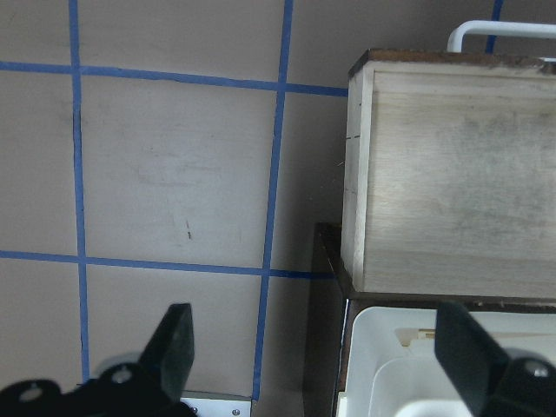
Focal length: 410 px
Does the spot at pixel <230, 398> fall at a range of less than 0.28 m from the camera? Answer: nope
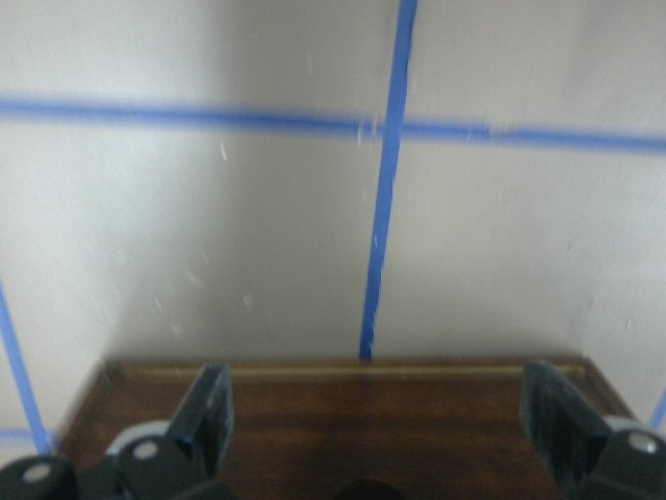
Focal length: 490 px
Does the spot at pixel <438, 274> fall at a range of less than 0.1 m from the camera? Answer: nope
